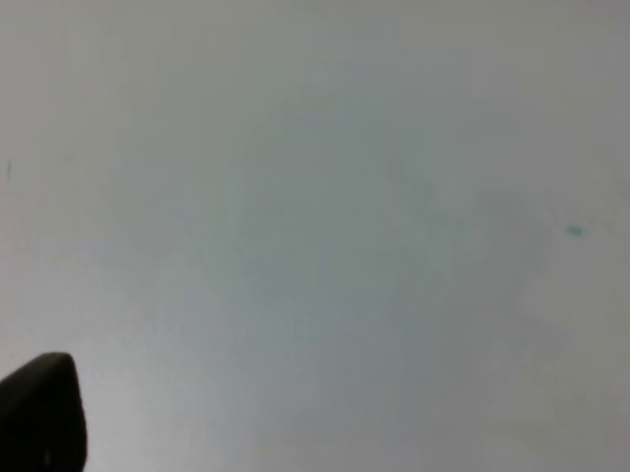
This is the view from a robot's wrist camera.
Quick one: depth of the spot at (225, 384)? Reply in plain English.
Close to 31.4 cm.

Quick one: depth of the spot at (57, 108)? Reply in plain English.
Close to 38.3 cm.

Quick one: depth of the spot at (627, 85)? Reply in plain English.
Close to 39.7 cm.

Quick one: depth of the spot at (250, 455)? Reply in plain English.
Close to 30.0 cm.

Quick one: depth of the spot at (560, 131)? Reply in plain English.
Close to 38.1 cm.

Quick one: depth of the spot at (266, 81)? Reply in plain English.
Close to 39.4 cm.

Range to the spot at (481, 252)? Reply in plain English.
Approximately 34.7 cm.

how far the spot at (266, 81) from the spot at (250, 455)
Reply in plain English.
Around 20.7 cm.

